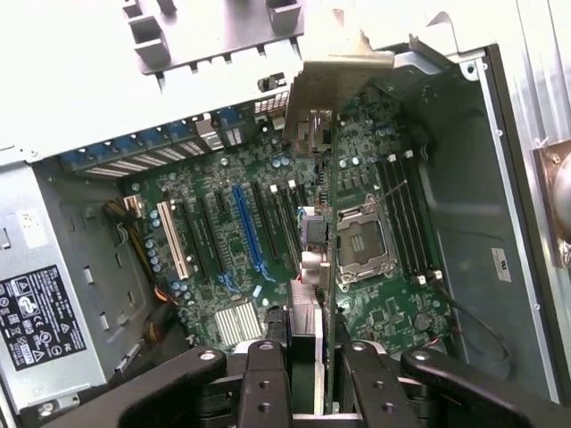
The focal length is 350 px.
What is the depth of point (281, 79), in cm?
24.2
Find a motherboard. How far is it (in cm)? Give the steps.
Location: (227, 223)
Opposite edges: (162, 284), (425, 206)
Apparent size = sqrt((425 - 162)^2 + (284 - 206)^2) = 274 px
True size: about 31.0 cm
Distance from the camera = focal length * true size / apparent size = 350 * 31.0 / 274 = 39.6 cm
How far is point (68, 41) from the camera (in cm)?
38.3
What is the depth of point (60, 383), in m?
0.245
